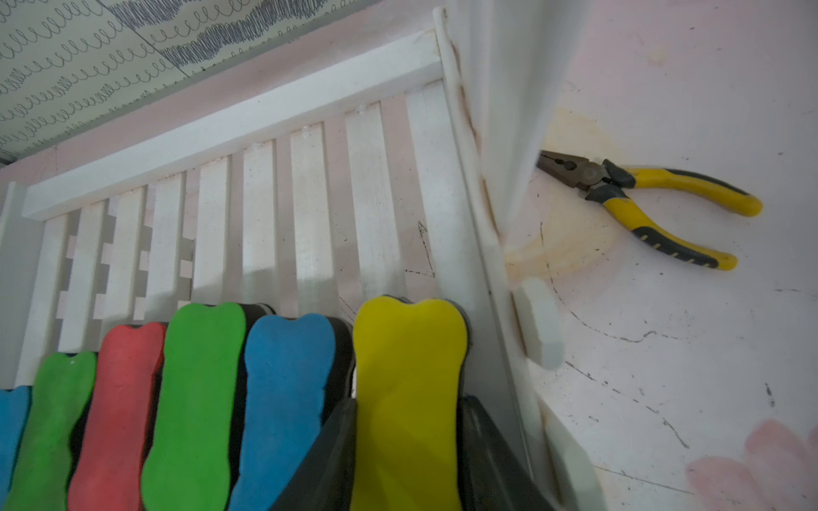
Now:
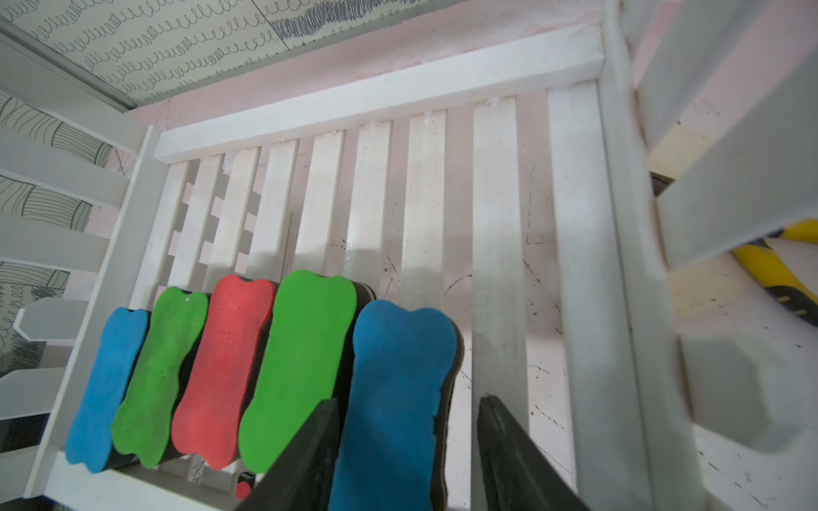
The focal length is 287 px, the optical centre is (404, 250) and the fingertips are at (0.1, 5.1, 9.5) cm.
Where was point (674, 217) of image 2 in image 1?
[492, 191]
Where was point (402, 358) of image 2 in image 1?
[291, 366]
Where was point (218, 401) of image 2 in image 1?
[116, 460]
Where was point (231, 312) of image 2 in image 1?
[122, 364]
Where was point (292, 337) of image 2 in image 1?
[186, 373]
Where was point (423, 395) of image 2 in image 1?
[310, 396]
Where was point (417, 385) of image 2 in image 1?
[304, 388]
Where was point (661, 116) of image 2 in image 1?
[479, 106]
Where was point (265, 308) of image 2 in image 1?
[156, 351]
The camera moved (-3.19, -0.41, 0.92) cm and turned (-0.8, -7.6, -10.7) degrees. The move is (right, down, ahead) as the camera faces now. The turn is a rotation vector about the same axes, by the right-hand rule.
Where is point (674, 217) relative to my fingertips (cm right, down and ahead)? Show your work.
Same point in image 1: (492, 191)
Lens distortion: small
With the camera's turn undone = (492, 191) rotated by (0.8, 7.6, 10.7) degrees = (546, 206)
Parallax in x = 546 - 674 = -128 px
Pixels from centre = 546 - 404 = 142 px
Depth = (focal length * move right - pixels from centre * move ahead) / parallax = (287 * (-3.19) - 142 * 0.92) / (-128) = (-915.53 - 130.64) / (-128) = -1046.17 / (-128) = 8.2 cm
Right of the camera = (x - centre x) * depth / focal length = (674 - 404) * 8.2 / 287 = 7.7 cm
Down from the camera = (y - centre y) * depth / focal length = (217 - 250) * 8.2 / 287 = -0.9 cm
Offset = (right, down, depth) - fingertips = (7.7, -0.9, 8.2) - (0.1, 5.1, 9.5) = (7.6, -6.0, -1.3) cm
Between the fingers? no
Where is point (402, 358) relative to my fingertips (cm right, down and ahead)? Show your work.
Same point in image 1: (291, 366)
Lens distortion: small
With the camera's turn undone = (291, 366) rotated by (0.8, 7.6, 10.7) degrees = (315, 338)
Parallax in x = 315 - 402 = -87 px
Pixels from centre = 315 - 404 = -89 px
Depth = (focal length * move right - pixels from centre * move ahead) / parallax = (287 * (-3.19) - (-89) * 0.92) / (-87) = (-915.53 - (-81.88)) / (-87) = -833.65 / (-87) = 9.6 cm
Right of the camera ≈ -0.1 cm
Down from the camera ≈ 3.4 cm
Offset = (right, down, depth) - fingertips = (-0.1, 3.4, 9.6) - (0.1, 5.1, 9.5) = (-0.2, -1.7, 0.1) cm
Between the fingers? maybe
